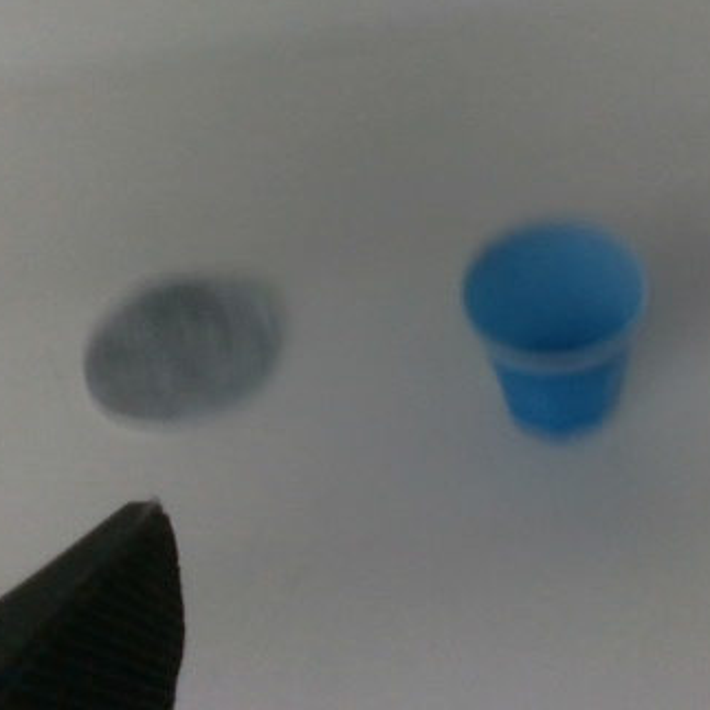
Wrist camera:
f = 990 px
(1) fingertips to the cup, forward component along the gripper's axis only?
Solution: ~27.9 centimeters
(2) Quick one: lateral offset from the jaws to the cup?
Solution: right 4.5 centimeters
